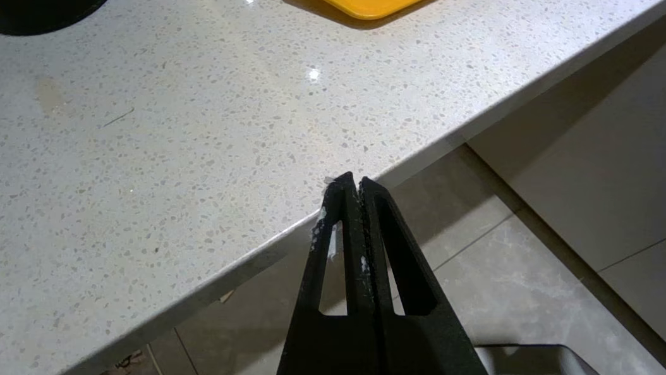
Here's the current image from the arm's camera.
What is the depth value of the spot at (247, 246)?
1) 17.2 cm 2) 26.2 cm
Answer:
2
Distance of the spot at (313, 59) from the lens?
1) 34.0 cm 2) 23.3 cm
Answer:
1
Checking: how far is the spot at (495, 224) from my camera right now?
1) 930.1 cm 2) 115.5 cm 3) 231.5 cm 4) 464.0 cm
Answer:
2
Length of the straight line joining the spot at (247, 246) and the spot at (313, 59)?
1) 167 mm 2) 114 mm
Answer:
1
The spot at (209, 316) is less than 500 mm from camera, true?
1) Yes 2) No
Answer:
2
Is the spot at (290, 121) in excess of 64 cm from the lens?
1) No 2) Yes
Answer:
1
